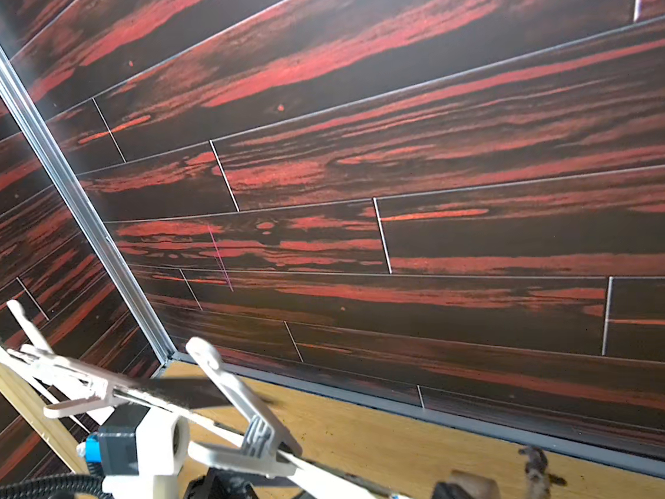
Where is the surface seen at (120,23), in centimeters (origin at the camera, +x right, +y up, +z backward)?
(-30.1, 29.9, -53.3)

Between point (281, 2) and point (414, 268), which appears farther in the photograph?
point (414, 268)

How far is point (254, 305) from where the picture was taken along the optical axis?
0.761 metres

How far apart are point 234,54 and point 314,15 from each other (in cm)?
11.4

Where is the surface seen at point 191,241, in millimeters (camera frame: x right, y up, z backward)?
(-275, 14, -733)

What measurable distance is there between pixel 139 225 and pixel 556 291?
0.715 metres

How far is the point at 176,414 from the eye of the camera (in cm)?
20.8

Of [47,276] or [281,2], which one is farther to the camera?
[47,276]

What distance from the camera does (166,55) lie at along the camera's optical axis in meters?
0.531

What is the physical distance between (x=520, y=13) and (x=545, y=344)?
356 mm

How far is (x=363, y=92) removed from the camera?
465mm

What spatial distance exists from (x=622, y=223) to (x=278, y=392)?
606 millimetres

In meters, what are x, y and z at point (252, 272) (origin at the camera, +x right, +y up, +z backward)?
(-0.148, -0.040, -0.709)

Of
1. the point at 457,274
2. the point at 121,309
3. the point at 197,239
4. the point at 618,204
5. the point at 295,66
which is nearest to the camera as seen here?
the point at 618,204

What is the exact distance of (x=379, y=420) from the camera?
2.315ft

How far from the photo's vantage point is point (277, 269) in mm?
675

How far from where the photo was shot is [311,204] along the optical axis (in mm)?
573

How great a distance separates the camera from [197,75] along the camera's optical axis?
0.530 m

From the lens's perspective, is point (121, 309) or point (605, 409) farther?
point (121, 309)

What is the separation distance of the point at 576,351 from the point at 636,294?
97 millimetres

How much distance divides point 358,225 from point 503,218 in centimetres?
16.6

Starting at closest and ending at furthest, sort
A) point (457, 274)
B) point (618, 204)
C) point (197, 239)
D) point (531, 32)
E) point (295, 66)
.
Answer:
1. point (531, 32)
2. point (618, 204)
3. point (295, 66)
4. point (457, 274)
5. point (197, 239)

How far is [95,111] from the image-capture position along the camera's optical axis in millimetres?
650
